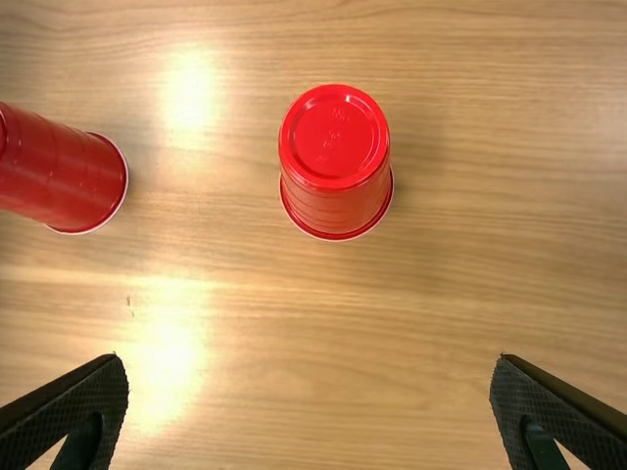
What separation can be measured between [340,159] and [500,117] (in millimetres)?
189

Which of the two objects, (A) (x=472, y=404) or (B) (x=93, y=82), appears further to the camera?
(B) (x=93, y=82)

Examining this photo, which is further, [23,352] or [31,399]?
[23,352]

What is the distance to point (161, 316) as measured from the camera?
327 mm

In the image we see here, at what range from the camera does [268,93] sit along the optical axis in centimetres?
34.0

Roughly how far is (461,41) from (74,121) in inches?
14.19

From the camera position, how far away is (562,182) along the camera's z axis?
310 mm

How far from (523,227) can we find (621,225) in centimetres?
7.6

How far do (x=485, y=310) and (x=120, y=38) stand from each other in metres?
0.411

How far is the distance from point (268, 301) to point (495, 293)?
0.606 feet

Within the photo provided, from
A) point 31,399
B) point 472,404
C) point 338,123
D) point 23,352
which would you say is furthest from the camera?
point 23,352

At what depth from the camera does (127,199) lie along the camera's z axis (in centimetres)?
34.1

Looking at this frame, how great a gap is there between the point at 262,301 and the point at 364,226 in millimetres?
106

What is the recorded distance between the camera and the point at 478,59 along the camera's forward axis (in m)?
0.327

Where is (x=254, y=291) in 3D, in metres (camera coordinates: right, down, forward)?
(-0.045, 0.046, 0.322)

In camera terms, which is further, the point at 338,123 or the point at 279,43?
the point at 279,43

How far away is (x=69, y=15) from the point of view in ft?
1.203

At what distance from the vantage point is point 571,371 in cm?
29.4

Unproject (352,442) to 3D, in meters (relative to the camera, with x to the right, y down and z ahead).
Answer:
(0.036, 0.165, 0.303)

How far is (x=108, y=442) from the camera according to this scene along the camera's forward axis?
0.087 meters

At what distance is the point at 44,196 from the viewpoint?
0.281 m

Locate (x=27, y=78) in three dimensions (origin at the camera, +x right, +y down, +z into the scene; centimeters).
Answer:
(-27.0, -15.3, 36.3)

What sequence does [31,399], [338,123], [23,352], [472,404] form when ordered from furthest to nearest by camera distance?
[23,352]
[472,404]
[338,123]
[31,399]
